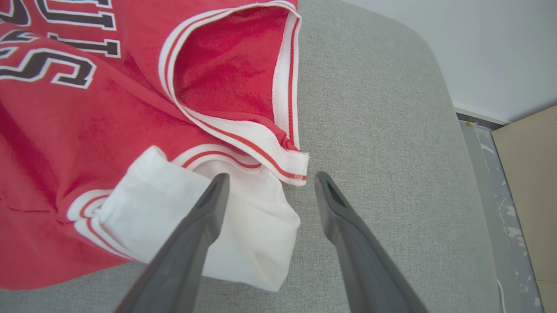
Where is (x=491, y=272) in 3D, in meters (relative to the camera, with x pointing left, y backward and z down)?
(-0.248, -0.235, 0.117)

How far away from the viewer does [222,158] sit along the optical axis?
0.146 meters

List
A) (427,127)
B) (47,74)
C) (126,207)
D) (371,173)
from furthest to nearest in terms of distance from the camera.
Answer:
(427,127), (371,173), (47,74), (126,207)

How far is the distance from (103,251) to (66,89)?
10.6 cm

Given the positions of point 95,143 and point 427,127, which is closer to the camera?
point 95,143

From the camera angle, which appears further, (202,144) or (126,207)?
(202,144)

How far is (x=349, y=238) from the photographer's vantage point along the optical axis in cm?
7.5

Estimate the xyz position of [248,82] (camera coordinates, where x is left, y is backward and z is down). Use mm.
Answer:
(25, -172, -74)

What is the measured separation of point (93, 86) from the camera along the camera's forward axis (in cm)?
13.5

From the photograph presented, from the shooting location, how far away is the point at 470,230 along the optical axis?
238 millimetres

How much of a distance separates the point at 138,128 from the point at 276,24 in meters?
0.129

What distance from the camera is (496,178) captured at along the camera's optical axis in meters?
0.790

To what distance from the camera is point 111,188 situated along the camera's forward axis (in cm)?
12.1

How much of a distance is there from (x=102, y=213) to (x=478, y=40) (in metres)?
0.773

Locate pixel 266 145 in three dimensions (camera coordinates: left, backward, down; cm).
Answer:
(0.9, -14.4, -1.9)

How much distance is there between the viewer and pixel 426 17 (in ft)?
1.486

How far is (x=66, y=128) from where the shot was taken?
12.3cm

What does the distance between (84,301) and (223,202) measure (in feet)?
0.406

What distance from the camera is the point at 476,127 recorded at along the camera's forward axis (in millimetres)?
813

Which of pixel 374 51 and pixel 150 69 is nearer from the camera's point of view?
pixel 150 69

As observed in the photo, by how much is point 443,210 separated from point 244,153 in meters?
0.226

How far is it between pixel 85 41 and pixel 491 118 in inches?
43.19

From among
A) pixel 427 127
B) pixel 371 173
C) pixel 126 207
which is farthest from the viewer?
pixel 427 127
